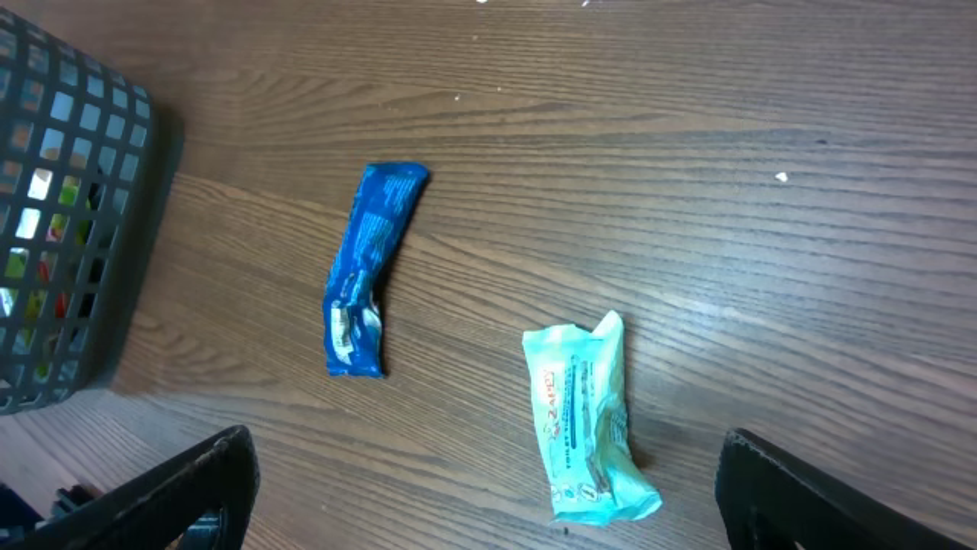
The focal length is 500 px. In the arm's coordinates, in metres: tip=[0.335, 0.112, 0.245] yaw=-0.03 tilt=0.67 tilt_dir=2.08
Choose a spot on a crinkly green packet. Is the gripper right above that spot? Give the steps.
Crinkly green packet: pixel (602, 494)
Where the gripper would land: (632, 374)
Offset right in the image ≈ -0.015 m
Offset up in the image ≈ -0.065 m
Image right, in the arm's axes = (cos(yaw), sin(yaw)) = (cos(-0.03), sin(-0.03)) = (1.000, -0.030)
Image up, in the arm's axes = (-sin(yaw), cos(yaw)) = (0.030, 1.000)
Move = offset right × image right + offset up × image up = -0.015 × (1.000, -0.030) + (-0.065) × (0.030, 1.000) = (-0.017, -0.065) m
New position = tip + move = (0.335, 0.112) + (-0.017, -0.065) = (0.318, 0.047) m
Length of the move = √((-0.017)² + (-0.065)²) = 0.067 m
Lined up (within 0.02 m)? 0.067 ≥ 0.02, so no
